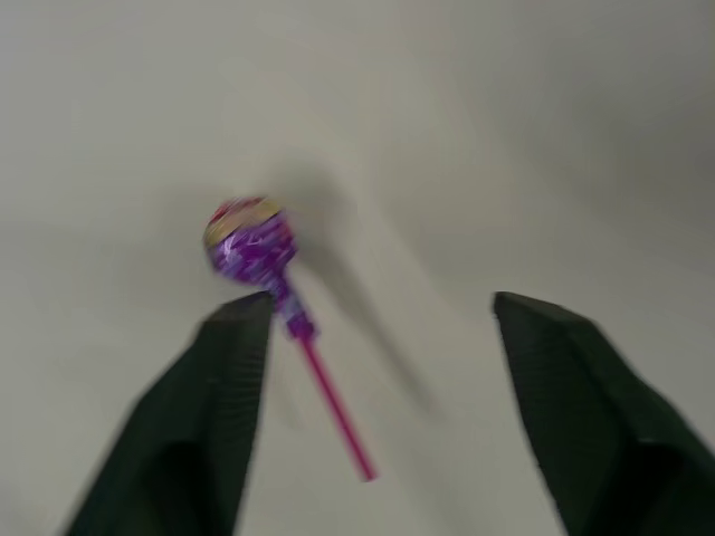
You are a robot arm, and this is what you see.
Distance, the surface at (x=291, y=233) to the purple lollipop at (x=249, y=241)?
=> 0.014 m
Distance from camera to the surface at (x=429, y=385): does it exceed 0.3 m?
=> Nope
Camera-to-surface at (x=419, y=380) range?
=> 0.145 m
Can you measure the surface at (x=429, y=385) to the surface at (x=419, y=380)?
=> 0.004 m
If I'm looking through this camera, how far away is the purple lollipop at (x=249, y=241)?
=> 0.129 m
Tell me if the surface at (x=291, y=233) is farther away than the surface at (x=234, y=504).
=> Yep
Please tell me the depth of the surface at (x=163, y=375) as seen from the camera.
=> 0.072 m
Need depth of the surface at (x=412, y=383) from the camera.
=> 0.146 m
